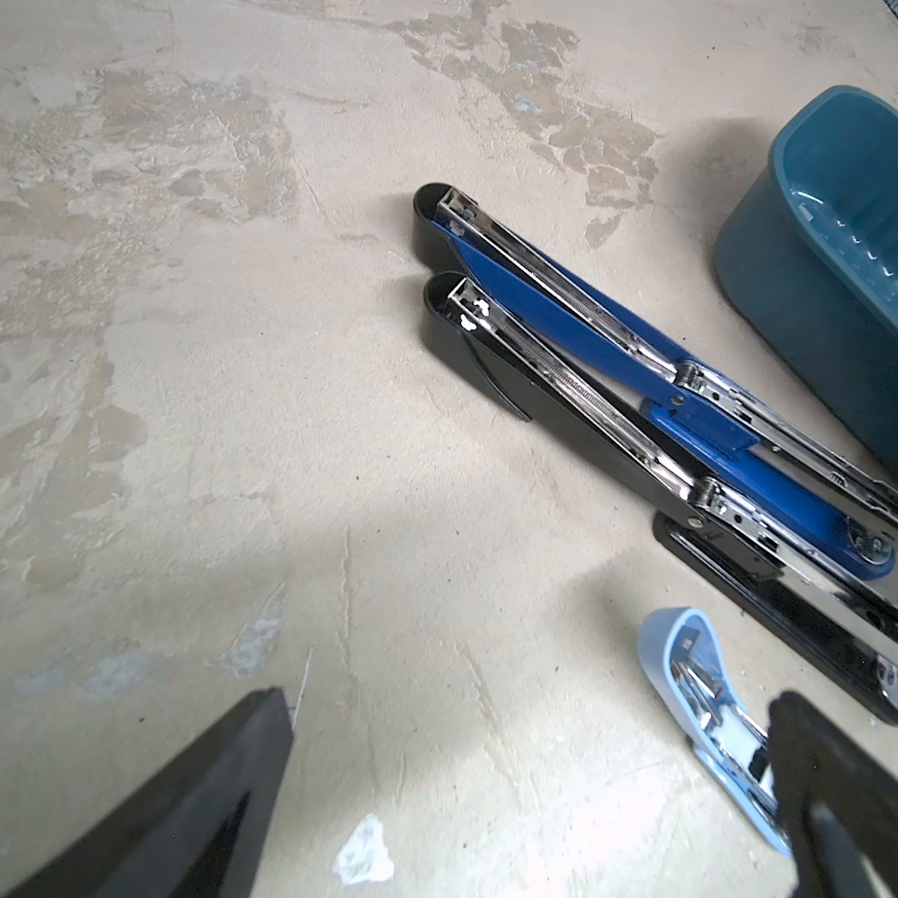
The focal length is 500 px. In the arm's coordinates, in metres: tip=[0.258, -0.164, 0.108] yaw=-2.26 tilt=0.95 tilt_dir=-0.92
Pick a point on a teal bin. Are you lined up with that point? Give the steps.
Teal bin: at (878, 272)
Going straight down, the gripper lands at: (436, 709)
Offset right in the image: about 0.298 m
Offset up in the image: about 0.255 m
Image right, in the arm's axes = (cos(yaw), sin(yaw)) = (cos(-2.26), sin(-2.26)) = (-0.636, -0.772)
Image up, in the arm's axes = (-sin(yaw), cos(yaw)) = (0.772, -0.636)
Move = offset right * image right + offset up * image up = 0.298 * (-0.636, -0.772) + 0.255 * (0.772, -0.636) = (0.007, -0.392) m
Target = tip + move = (0.258, -0.164) + (0.007, -0.392) = (0.265, -0.556) m
Length of the move = sqrt(0.007^2 + (-0.392)^2) = 0.392 m
Lined up (within 0.02 m)? 0.392 >= 0.02, so no
